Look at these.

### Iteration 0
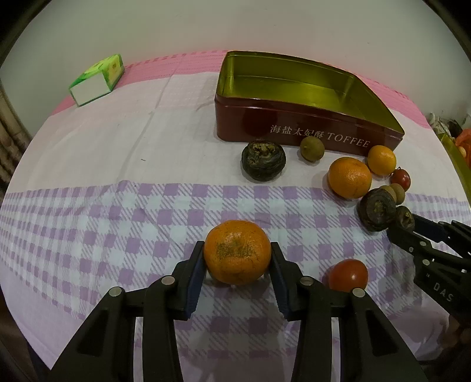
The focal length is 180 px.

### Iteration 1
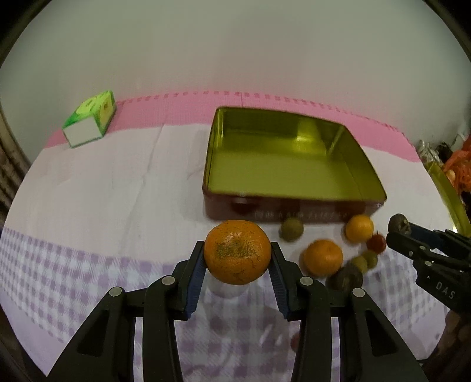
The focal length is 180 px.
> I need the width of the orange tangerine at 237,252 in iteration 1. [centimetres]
4.0
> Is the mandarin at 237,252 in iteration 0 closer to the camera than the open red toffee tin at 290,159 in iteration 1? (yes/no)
Yes.
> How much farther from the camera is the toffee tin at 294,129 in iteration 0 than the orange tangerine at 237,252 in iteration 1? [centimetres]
6.3
